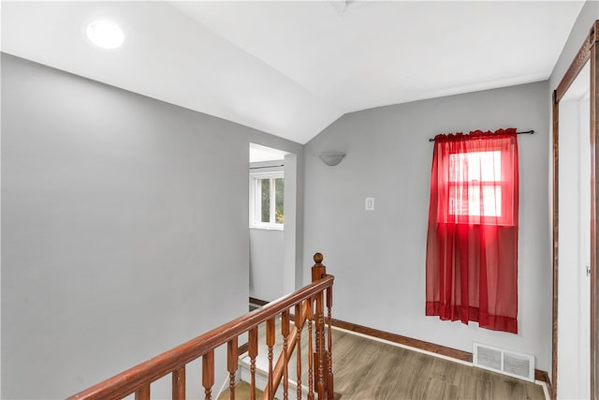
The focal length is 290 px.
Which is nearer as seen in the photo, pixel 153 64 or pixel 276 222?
pixel 153 64

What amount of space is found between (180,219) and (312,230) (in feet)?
5.55

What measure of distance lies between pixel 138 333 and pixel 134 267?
443mm

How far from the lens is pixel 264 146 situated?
300 centimetres

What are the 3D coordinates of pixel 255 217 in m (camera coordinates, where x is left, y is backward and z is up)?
(0.69, -4.59, -0.28)

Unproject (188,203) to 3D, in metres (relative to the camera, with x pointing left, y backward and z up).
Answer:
(0.86, -2.26, -0.03)

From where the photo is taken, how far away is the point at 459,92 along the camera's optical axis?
8.60 feet

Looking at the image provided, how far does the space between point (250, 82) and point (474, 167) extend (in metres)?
2.02

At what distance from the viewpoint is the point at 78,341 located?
1.64 meters

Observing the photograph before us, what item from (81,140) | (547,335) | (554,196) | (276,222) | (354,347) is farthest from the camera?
(276,222)

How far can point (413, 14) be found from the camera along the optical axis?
5.22ft

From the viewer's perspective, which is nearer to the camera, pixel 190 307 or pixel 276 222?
pixel 190 307

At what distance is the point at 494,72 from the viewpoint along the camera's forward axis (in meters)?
2.23

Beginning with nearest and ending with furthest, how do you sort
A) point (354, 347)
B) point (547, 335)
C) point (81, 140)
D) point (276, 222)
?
point (81, 140) < point (547, 335) < point (354, 347) < point (276, 222)

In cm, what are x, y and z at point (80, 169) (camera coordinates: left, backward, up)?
(124, -166, 18)

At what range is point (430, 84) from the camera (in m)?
2.49

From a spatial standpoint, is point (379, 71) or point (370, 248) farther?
point (370, 248)

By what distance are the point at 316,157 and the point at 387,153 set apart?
85 cm

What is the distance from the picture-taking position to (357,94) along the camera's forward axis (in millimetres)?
2744

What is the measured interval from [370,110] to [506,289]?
6.81 feet

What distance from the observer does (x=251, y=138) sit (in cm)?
282

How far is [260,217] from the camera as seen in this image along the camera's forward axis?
459cm

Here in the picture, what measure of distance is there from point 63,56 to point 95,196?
748mm
